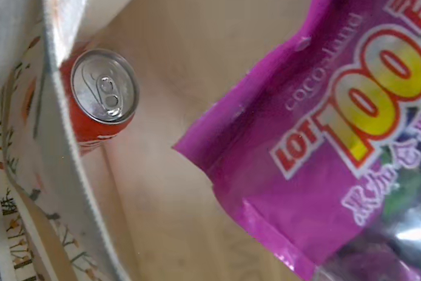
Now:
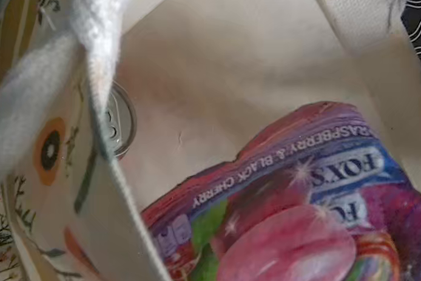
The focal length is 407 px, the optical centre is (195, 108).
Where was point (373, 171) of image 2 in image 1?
moved
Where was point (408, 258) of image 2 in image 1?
moved
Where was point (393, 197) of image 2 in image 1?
moved
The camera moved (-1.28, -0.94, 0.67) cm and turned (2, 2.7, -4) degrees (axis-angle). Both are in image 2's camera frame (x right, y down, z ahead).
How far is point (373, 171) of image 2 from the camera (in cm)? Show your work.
Same point in image 1: it moved, so can't triangulate
Estimated depth ≈ 14.2 cm
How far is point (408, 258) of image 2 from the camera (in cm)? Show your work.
Same point in image 1: it moved, so can't triangulate
Estimated depth ≈ 13.1 cm
